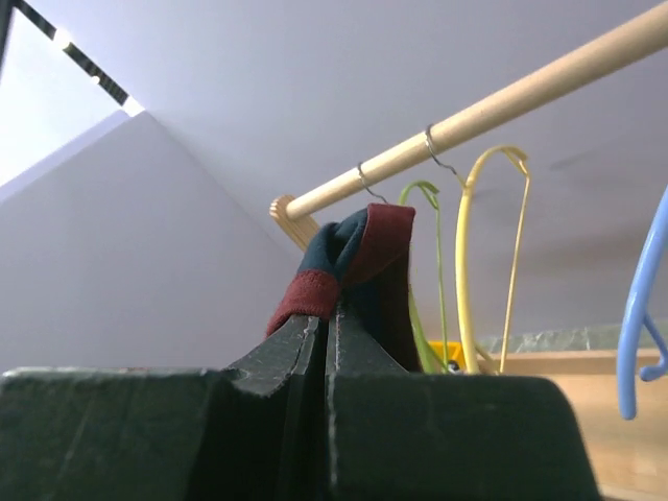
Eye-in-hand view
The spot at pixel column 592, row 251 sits 69 cm from the camera.
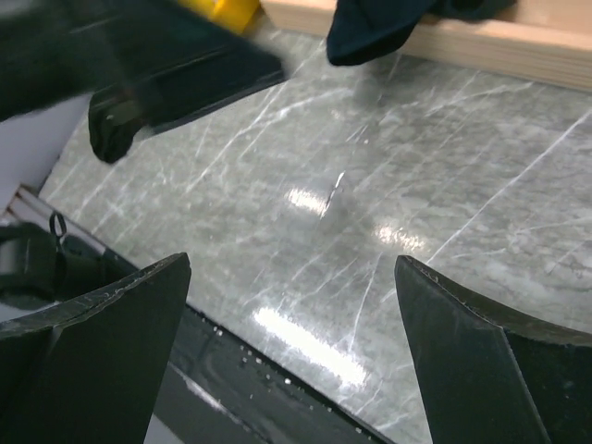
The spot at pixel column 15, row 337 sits 6 cm from the camera.
